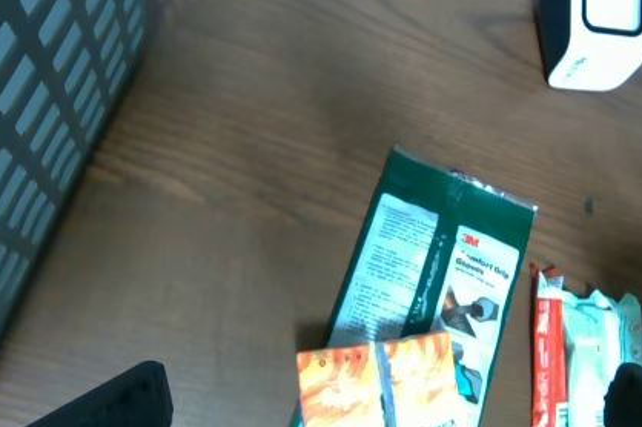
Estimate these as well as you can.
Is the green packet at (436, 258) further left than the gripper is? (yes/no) No
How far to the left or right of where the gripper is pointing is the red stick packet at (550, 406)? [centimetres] Right by 13.2 cm
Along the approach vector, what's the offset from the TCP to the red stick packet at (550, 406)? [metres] Around 0.219 m
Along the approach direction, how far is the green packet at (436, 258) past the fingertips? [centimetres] Around 28.2 cm
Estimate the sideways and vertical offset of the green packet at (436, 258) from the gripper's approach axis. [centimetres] Right by 4.2 cm / down by 14.1 cm
